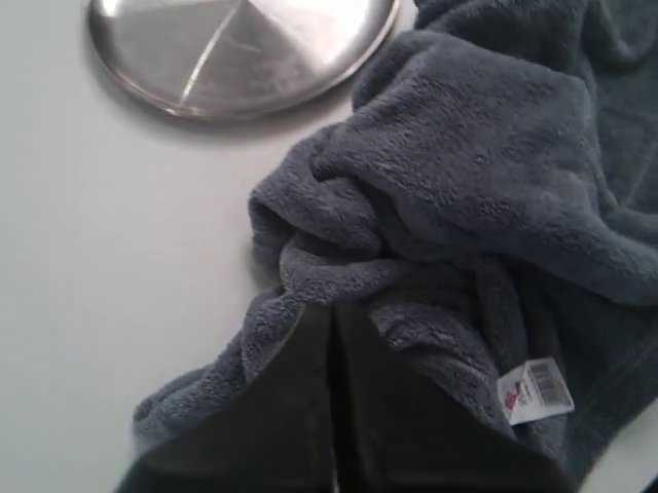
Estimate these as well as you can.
Operator question: how far should I jog the arm left/right and up/down to center on the white label tag? Answer: 11.4 cm to the right, 11.6 cm down
Which way to the plate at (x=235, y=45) from the tool tip, left or right? Answer: left
Which way is the towel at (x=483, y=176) from the fingertips, left or right, and how far? Answer: 8.2 cm to the right
